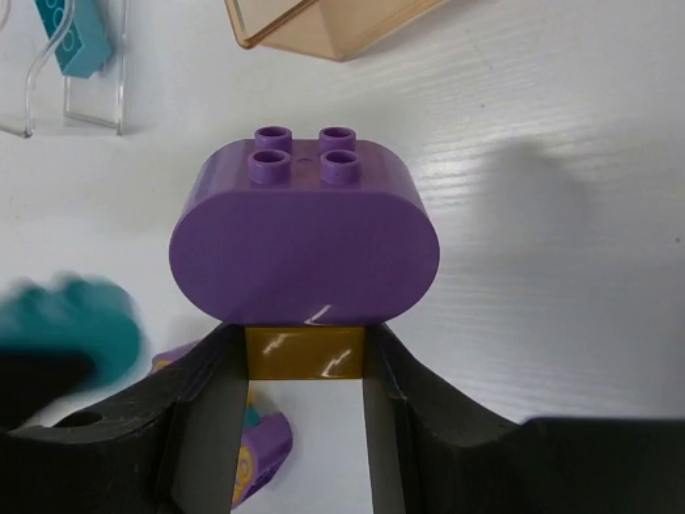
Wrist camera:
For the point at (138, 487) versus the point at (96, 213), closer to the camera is the point at (138, 487).
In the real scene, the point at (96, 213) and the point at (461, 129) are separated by 278 millimeters, point to point.
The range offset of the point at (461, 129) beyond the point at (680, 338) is 31 millimeters.
